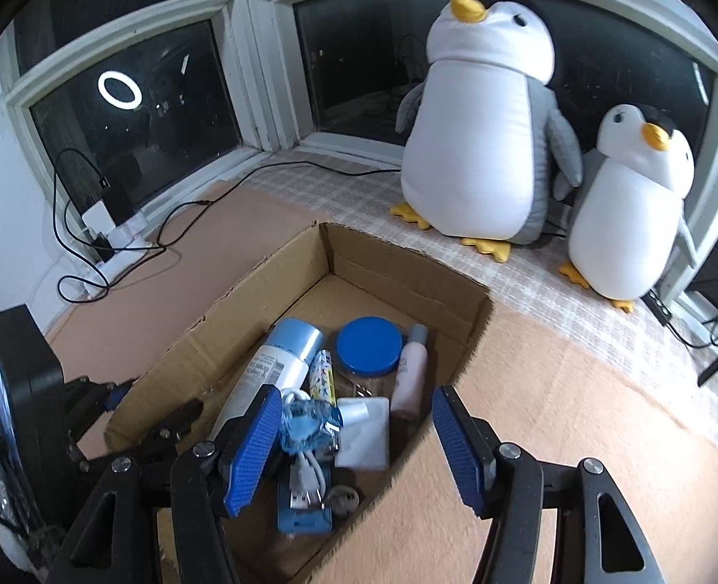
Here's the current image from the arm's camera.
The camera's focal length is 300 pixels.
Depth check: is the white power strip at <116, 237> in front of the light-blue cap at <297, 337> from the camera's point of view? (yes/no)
no

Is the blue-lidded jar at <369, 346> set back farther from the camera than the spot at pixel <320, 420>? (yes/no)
yes

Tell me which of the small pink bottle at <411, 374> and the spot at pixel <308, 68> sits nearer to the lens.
small pink bottle at <411, 374>

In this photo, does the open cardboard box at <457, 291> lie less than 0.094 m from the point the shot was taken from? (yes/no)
no

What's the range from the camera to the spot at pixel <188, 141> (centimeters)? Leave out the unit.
45.9

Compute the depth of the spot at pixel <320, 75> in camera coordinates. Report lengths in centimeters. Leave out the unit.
46.0

